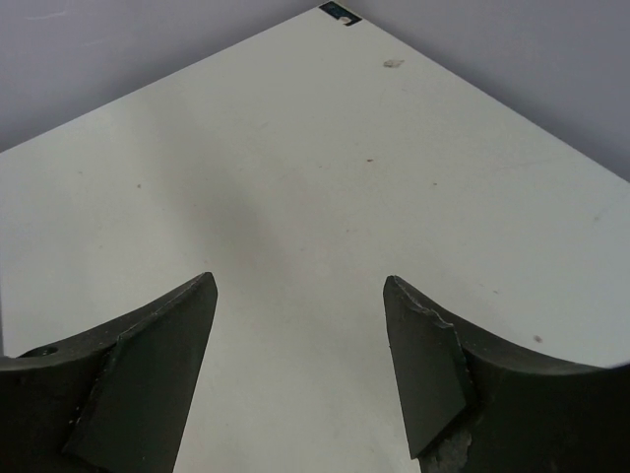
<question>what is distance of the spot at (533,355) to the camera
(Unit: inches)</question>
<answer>3.1 in or so.</answer>
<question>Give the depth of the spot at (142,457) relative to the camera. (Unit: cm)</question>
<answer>Maybe 8.9 cm.</answer>
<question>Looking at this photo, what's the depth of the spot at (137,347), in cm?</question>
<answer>Roughly 8.5 cm from the viewpoint.</answer>
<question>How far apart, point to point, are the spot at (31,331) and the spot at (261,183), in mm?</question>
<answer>Best guess: 324 mm.</answer>
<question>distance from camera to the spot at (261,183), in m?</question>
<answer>0.518 m.</answer>
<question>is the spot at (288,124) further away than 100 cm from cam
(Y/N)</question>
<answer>N</answer>
